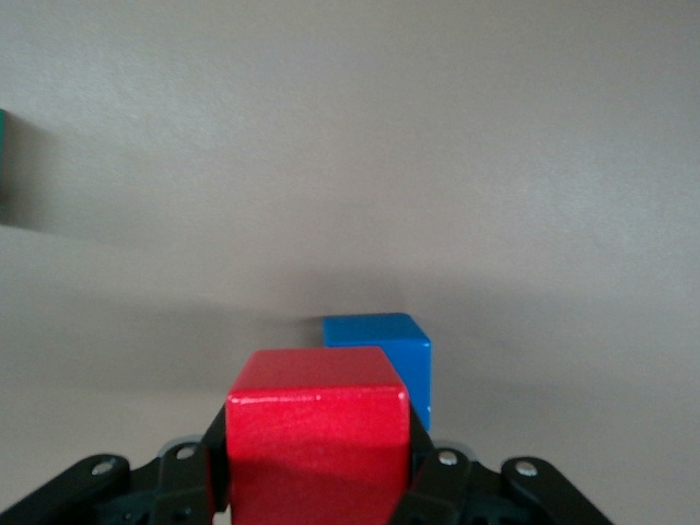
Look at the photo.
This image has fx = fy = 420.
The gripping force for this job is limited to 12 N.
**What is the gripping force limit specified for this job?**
12 N

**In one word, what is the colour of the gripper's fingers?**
Black

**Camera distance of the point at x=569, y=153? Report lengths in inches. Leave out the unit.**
9.4

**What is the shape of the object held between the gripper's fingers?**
A cube-like block

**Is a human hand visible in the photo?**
No, it is not.

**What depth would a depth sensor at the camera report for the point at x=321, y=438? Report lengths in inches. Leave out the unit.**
4.7

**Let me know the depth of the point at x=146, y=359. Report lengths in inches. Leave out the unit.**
9.1

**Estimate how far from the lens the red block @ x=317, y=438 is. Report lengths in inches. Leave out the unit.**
4.7

